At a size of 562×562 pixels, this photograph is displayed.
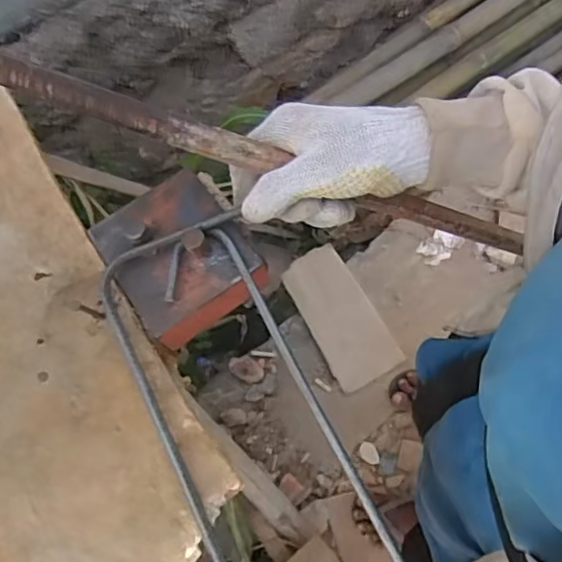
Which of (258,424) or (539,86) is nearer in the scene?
(539,86)

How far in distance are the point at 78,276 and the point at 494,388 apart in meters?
0.290

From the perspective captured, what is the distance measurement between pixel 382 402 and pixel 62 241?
41.15 inches

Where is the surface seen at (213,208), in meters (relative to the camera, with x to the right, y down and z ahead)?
(-0.049, -0.054, 0.431)

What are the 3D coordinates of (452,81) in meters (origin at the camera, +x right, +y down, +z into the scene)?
(0.529, -0.615, 1.725)

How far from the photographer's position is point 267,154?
38.4 centimetres

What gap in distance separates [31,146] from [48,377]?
0.581 feet

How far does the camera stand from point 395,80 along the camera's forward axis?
1720 mm

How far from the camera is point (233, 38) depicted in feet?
4.769

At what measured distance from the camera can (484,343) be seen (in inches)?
19.58

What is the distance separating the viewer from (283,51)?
63.17 inches

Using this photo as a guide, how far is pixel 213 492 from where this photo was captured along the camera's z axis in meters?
0.378

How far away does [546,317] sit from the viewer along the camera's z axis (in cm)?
30.0

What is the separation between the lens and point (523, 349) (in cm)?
32.0

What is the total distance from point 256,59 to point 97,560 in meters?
1.424

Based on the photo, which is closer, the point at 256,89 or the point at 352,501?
the point at 352,501

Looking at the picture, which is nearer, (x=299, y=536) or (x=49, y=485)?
(x=49, y=485)

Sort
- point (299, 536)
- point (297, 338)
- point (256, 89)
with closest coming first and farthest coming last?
point (299, 536) → point (297, 338) → point (256, 89)

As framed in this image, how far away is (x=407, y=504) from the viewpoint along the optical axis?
1.296m

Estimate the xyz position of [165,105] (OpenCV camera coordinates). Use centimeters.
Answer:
(-30.2, -46.5, 151.6)

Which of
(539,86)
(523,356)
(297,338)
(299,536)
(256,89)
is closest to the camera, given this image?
(523,356)

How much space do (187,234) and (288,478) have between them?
1.021m

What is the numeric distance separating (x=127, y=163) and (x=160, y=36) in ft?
1.247
